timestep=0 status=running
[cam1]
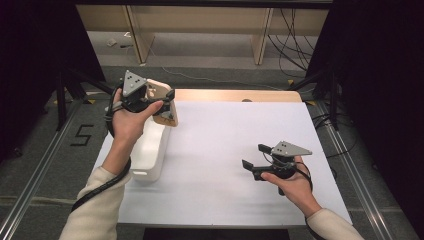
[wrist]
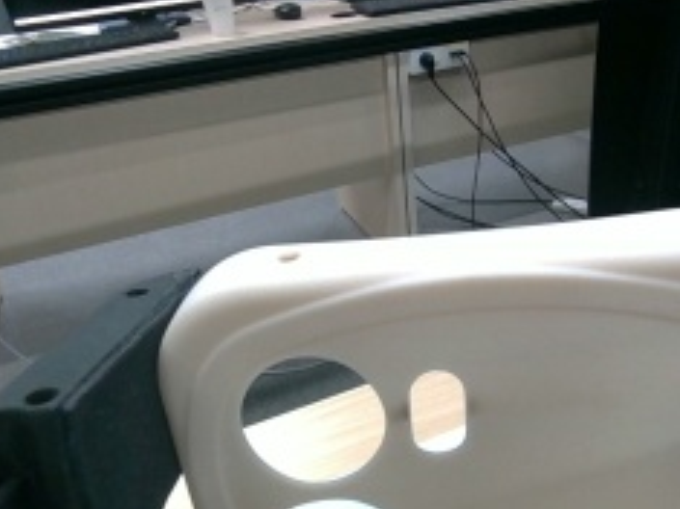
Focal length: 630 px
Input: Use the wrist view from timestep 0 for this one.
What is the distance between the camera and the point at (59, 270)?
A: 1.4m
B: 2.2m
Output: B
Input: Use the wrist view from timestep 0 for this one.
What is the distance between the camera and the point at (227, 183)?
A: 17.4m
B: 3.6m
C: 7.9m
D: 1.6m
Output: D
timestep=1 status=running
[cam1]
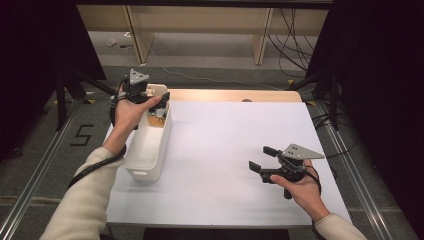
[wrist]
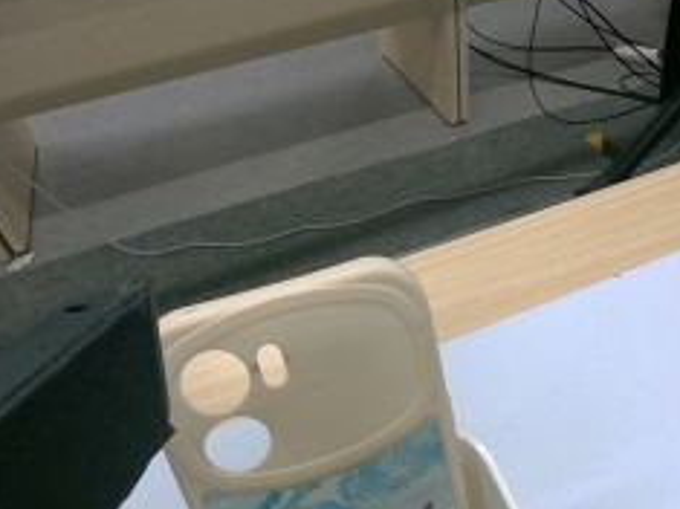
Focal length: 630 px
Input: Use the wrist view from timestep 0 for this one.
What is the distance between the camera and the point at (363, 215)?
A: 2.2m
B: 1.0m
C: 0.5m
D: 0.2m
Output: A
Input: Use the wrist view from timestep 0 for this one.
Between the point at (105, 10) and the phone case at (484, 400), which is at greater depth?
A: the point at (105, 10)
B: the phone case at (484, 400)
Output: A
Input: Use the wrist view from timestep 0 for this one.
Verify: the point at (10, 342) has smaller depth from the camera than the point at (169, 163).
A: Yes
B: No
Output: B
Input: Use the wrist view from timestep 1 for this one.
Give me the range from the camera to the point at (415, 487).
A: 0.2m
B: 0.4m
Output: A
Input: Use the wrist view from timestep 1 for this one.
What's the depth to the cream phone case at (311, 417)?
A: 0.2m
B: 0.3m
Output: A
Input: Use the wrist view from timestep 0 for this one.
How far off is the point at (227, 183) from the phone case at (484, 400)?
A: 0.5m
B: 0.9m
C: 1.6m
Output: C
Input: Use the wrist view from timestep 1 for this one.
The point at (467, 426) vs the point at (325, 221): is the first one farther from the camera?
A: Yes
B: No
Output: B
